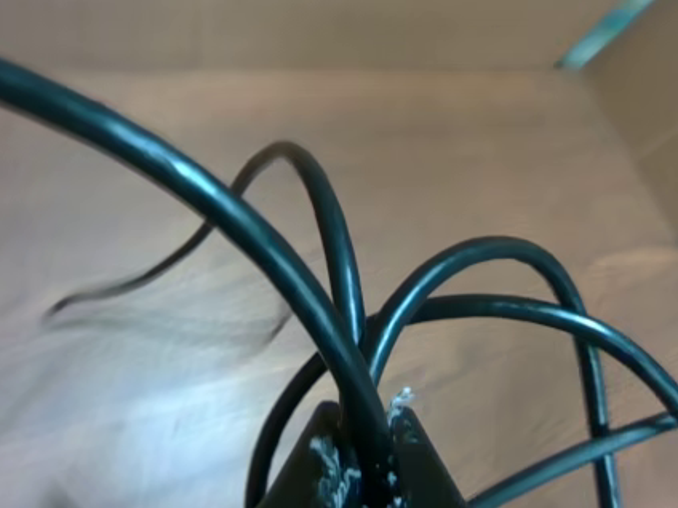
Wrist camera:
**What's the depth to point <424, 357> (inches)? Round it. Leave out the unit.**
23

**Work out how much farther point <272, 91> lies from the camera than point <3, 444> does. In inches, please. Round it. Leave out the unit.**
10

**How far away does point <194, 403> sit from the point where this was shot (inches)? Round it. Leave out the unit.**
19

**Report the depth value at point <533, 74>. In inches, please. Round it. Leave out the unit.**
36

**Give an estimate of the distance between point <272, 91> and point <533, 74>. In inches, please. Round it. Leave out the unit.**
20

**camera to point <5, 50> distance pls
In inches, please. Round it. Leave out the unit.**
21

**depth from camera for point <26, 430>
In inches, please. Round it. Leave out the unit.**
17

